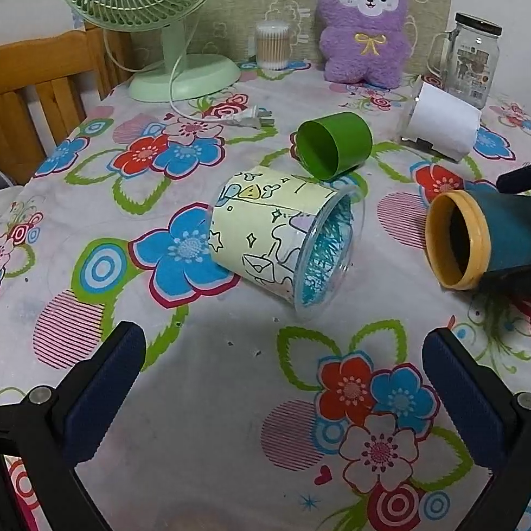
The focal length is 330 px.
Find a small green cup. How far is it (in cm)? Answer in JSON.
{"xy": [333, 144], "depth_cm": 28.1}
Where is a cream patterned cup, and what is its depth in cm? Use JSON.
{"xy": [279, 239], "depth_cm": 15.9}
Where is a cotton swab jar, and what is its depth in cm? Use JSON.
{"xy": [271, 38], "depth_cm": 45.9}
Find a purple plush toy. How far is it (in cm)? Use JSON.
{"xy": [363, 19], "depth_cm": 39.2}
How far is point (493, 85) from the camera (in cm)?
52.2
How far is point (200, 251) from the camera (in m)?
0.23
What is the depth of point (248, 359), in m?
0.17
